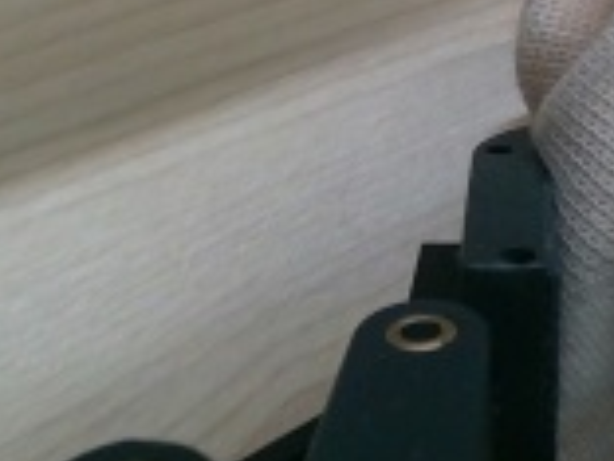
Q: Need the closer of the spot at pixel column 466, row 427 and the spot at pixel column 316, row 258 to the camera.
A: spot at pixel column 466, row 427
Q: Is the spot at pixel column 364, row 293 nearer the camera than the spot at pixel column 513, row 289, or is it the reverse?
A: spot at pixel column 513, row 289
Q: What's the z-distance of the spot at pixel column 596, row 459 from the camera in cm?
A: 9.0
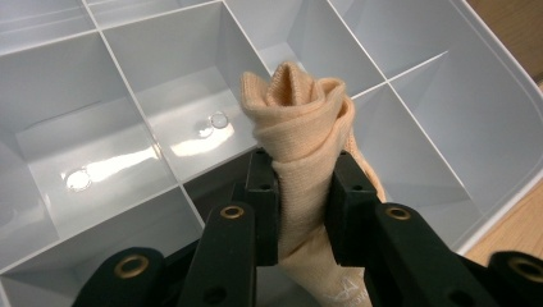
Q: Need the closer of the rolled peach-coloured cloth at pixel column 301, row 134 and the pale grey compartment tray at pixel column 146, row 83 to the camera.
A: rolled peach-coloured cloth
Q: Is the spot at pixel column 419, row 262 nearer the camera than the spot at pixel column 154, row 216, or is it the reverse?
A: spot at pixel column 419, row 262
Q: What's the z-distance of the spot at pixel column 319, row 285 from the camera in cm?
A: 9.4
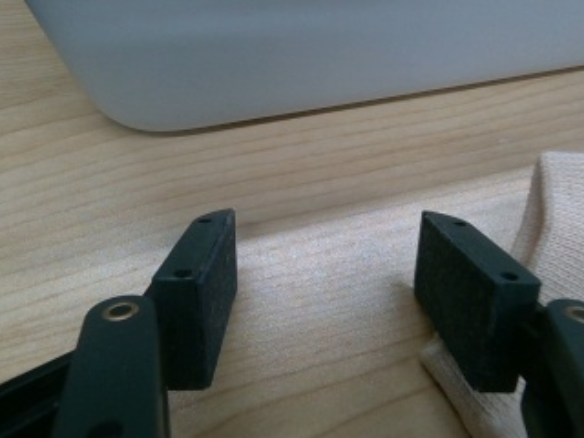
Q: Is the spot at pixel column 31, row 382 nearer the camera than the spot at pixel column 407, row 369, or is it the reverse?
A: spot at pixel column 31, row 382
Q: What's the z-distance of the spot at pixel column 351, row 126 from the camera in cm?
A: 14.1
